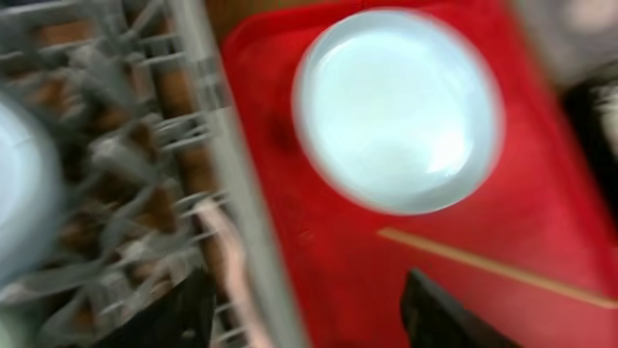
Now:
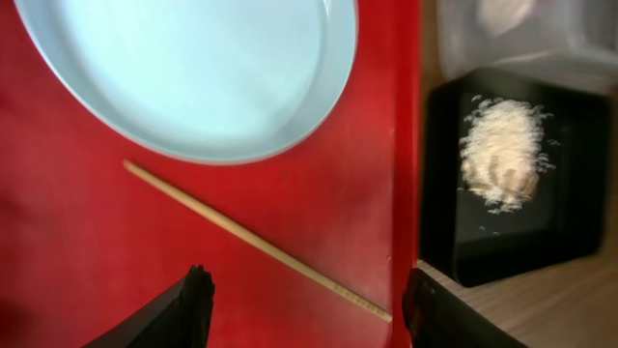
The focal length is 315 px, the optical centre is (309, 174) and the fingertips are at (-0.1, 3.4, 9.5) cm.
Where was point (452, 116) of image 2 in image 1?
[588, 113]
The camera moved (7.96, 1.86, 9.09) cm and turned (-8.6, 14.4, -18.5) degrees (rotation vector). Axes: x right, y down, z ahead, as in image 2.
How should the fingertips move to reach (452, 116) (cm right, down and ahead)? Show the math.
Same point in image 1: (588, 113)
Lens distortion: small, but there's too little parallax to triangulate reliably
Depth by eye ~ 25.6 cm
Right of the camera = (x - centre x) * depth / focal length = (452 - 309) * 25.6 / 315 = 11.6 cm
Down from the camera = (y - centre y) * depth / focal length = (116 - 174) * 25.6 / 315 = -4.7 cm
From the fingertips = (right, down, depth) - fingertips = (11.6, -4.7, 25.6) - (-0.1, 3.4, 9.5) = (11.7, -8.1, 16.1) cm
Between the fingers? no
